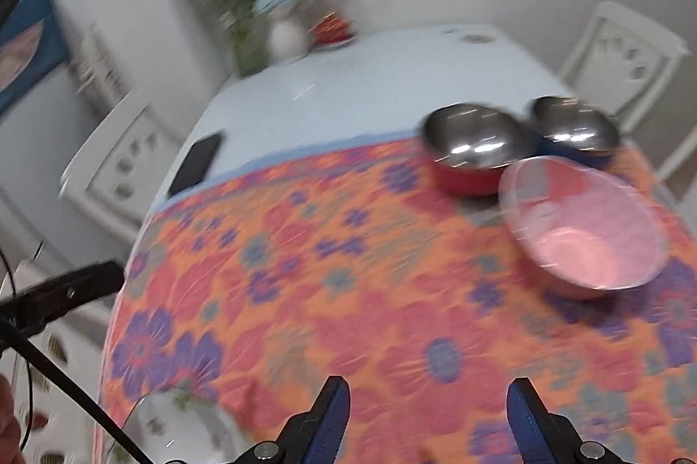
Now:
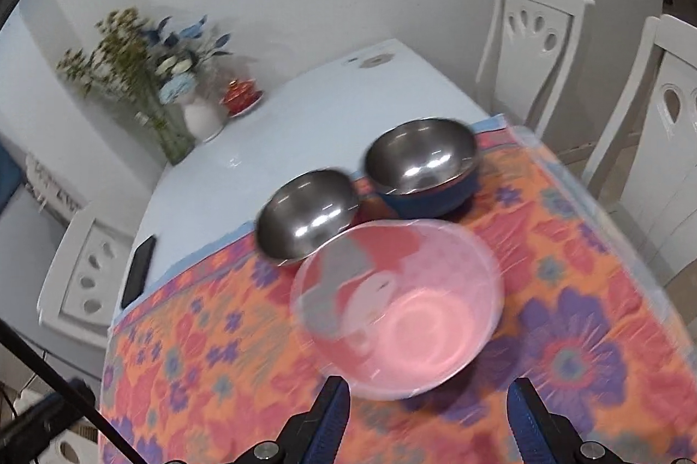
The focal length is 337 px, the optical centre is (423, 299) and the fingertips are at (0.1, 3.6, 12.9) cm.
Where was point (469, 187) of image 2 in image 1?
[604, 163]
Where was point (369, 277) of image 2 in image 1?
[543, 202]
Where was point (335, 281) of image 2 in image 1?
[525, 194]
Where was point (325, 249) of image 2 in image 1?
[526, 164]
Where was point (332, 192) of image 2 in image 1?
[495, 127]
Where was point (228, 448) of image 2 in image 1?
[342, 350]
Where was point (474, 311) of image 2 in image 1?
[619, 254]
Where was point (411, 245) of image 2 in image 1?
[578, 188]
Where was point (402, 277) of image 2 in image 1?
[563, 212]
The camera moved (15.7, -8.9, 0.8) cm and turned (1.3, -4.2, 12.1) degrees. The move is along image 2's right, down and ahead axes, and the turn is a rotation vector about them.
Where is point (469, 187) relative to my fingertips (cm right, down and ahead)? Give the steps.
Same point in image 1: (604, 163)
Lens distortion: too large to triangulate
Estimated depth ≈ 30.0 cm
Right of the camera ≈ 4.3 cm
Down from the camera ≈ -10.5 cm
Offset = (right, down, depth) - fingertips = (4.3, -10.5, 30.0) - (0.1, 3.6, 12.9) = (4.2, -14.1, 17.1) cm
Between the fingers? no
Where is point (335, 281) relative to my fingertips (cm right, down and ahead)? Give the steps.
Same point in image 1: (525, 194)
Lens distortion: small
Corrected for the turn = (525, 194) rotated by (-1.3, 4.2, -12.1) degrees = (527, 178)
Disparity in x = 527 - 335 = 192 px
Pixels from centre = 527 - 423 = 104 px
Depth = (focal length × move right - pixels from centre × move ahead) / disparity = (337 × 15.7 - 104 × 0.8) / 192 = (5290.9 - 83.2) / 192 = 5207.7 / 192 = 27.1 cm
Right of the camera = (x - centre x) × depth / focal length = (335 - 423) × 27.1 / 337 = -7.1 cm
Down from the camera = (y - centre y) × depth / focal length = (281 - 299) × 27.1 / 337 = -1.4 cm
Offset = (right, down, depth) - fingertips = (-7.1, -1.4, 27.1) - (0.1, 3.6, 12.9) = (-7.2, -5.0, 14.2) cm
Between the fingers? no
